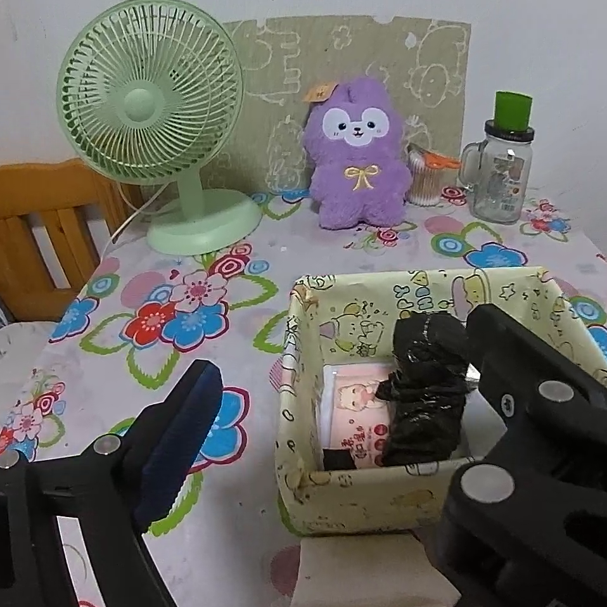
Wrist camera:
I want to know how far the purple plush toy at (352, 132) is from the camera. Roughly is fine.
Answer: 50 centimetres or so.
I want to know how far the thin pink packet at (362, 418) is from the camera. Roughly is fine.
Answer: 24 centimetres or so.
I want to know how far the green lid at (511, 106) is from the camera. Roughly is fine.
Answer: 46 centimetres or so.
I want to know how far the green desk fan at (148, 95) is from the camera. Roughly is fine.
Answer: 32 centimetres or so.
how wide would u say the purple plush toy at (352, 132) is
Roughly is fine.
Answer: 12 centimetres, roughly.
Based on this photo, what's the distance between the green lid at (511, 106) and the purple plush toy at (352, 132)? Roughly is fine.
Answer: About 22 centimetres.
